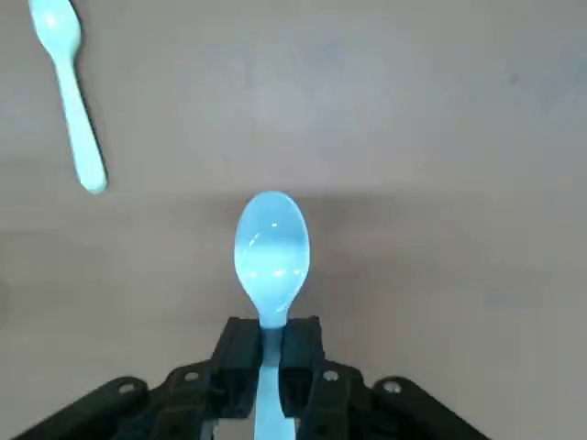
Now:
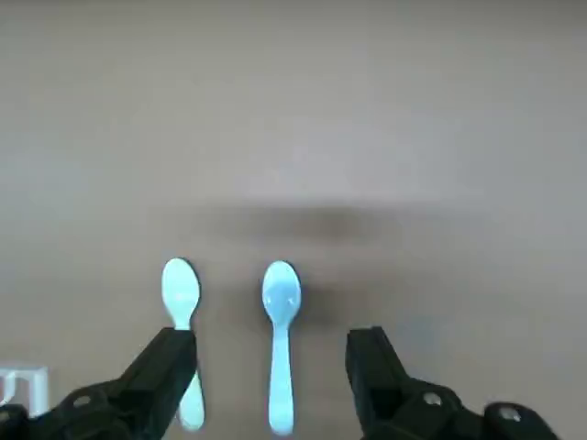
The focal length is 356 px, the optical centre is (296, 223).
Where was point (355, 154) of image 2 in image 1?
out of view
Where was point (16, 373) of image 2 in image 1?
out of view
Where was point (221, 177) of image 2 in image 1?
out of view
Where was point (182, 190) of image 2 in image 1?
out of view
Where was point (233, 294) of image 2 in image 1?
[114, 16]
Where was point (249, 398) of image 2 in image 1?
[147, 145]
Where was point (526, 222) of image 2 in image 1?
out of view
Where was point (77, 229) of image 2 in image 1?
out of view
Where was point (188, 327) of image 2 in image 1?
[65, 59]
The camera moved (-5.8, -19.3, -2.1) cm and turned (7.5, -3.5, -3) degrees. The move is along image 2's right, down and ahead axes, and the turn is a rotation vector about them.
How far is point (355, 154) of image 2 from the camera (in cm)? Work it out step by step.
In image 1: out of view, so can't triangulate
Depth by eye: about 30.0 cm
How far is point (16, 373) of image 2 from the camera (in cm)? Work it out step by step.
In image 1: out of view, so can't triangulate
Depth by eye: about 33.7 cm
